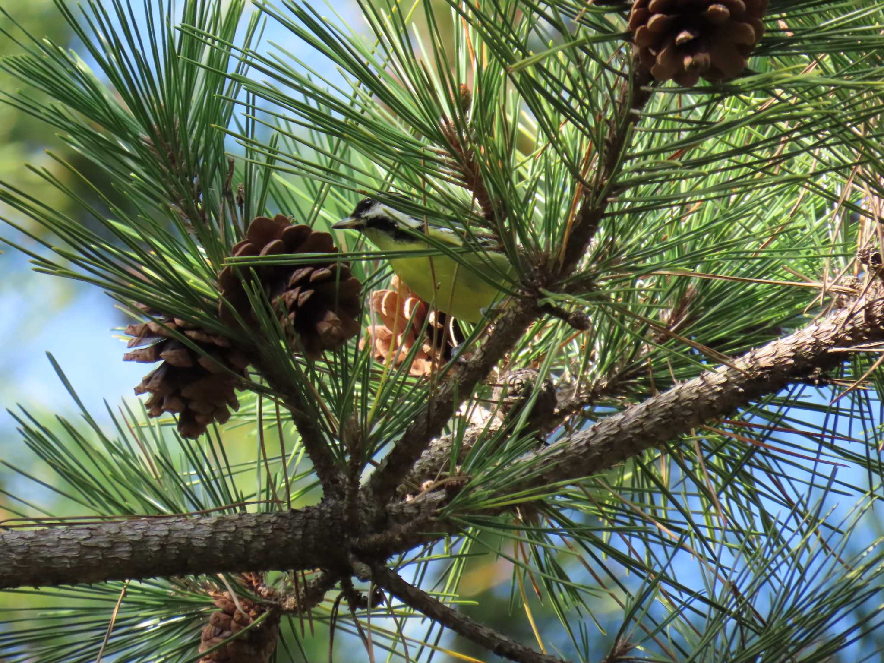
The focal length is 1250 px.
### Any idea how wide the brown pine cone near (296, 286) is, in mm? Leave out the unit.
54

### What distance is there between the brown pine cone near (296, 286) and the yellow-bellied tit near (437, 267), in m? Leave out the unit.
0.195

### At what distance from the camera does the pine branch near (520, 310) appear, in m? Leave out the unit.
0.450

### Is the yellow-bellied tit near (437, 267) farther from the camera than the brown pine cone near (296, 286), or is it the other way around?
yellow-bellied tit

